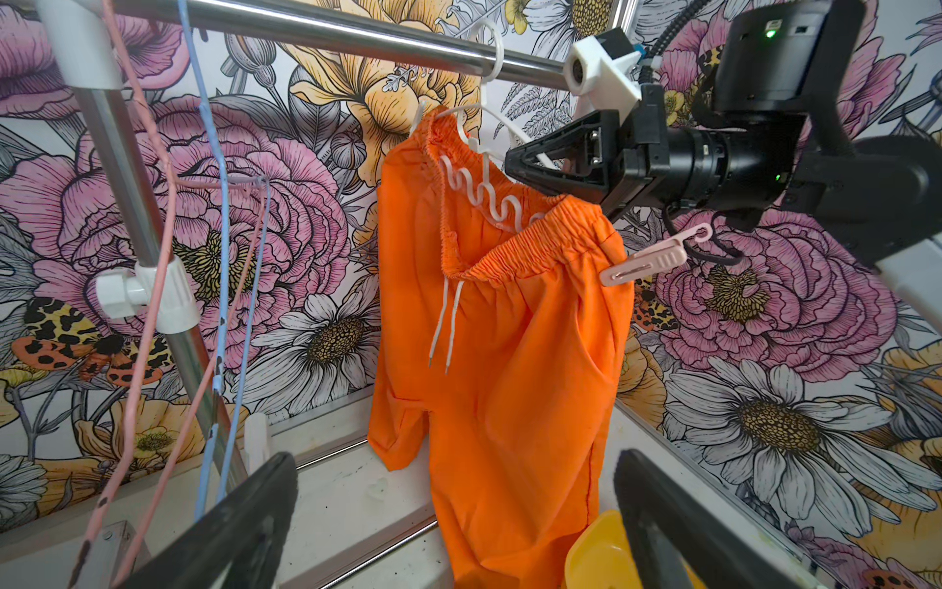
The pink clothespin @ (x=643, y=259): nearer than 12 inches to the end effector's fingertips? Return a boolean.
true
